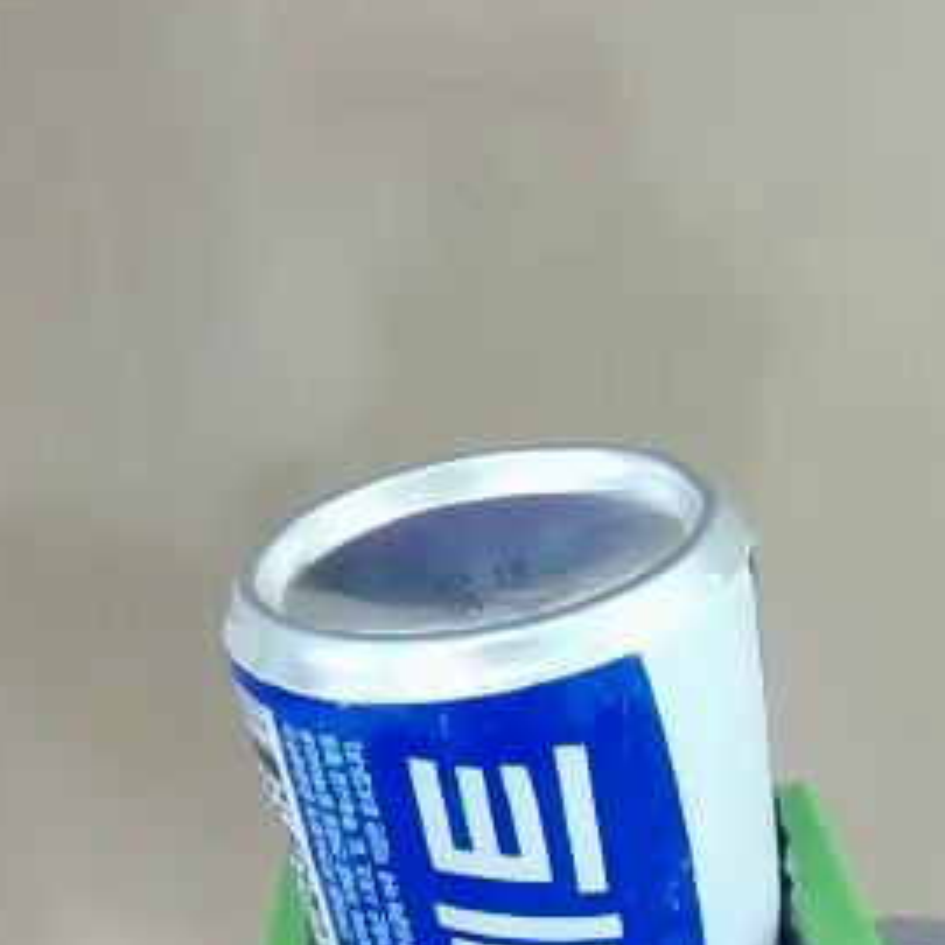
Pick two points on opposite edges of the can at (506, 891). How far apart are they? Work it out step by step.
True size ≈ 4.6 cm
Edge pixels: (310, 912), (780, 862)
Size in the image = √((780 − 310)² + (912 − 862)²) = 473 px
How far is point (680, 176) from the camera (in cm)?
36.0
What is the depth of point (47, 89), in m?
0.34
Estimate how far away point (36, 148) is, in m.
0.34
